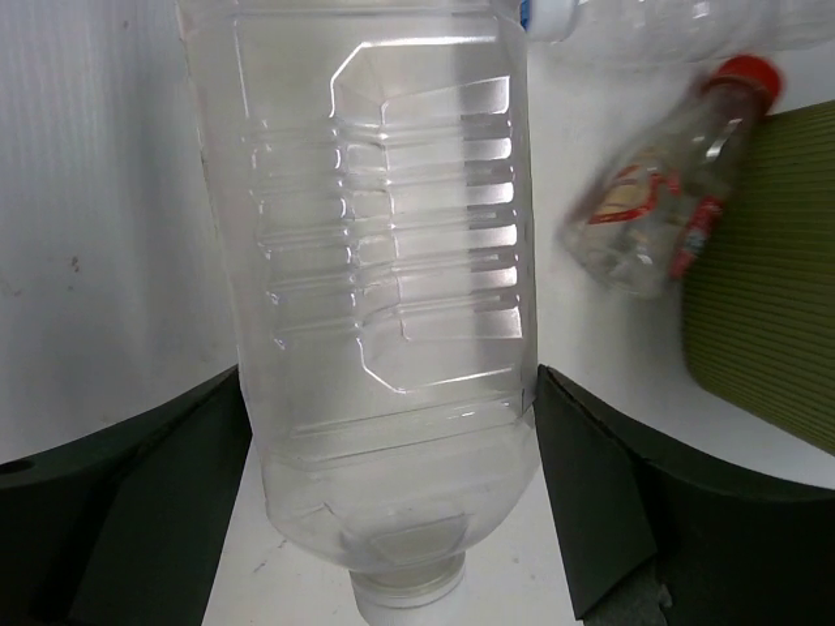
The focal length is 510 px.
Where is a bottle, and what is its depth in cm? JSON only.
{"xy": [650, 224], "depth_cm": 27.3}
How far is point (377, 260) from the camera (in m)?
0.139
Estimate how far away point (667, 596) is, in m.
0.073
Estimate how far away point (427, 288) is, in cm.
14.6
